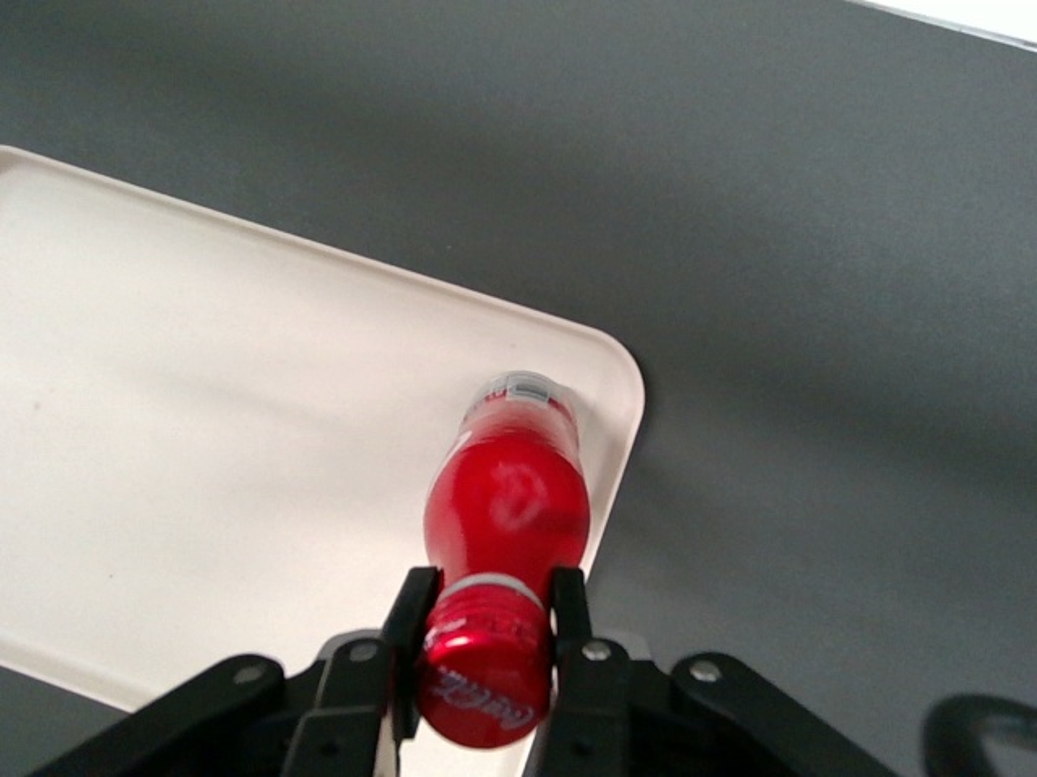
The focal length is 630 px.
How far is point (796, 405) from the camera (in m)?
0.31
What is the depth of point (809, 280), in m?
0.31
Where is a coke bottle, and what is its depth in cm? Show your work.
Position in the image: (506, 510)
Edges: (429, 557), (577, 563)
Apparent size = sqrt((577 - 429)**2 + (563 - 557)**2) = 148 px
Real size ~ 3.8 cm
Depth = focal length * real size / apparent size = 630 * 3.8 / 148 = 16.2 cm
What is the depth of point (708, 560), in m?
0.32
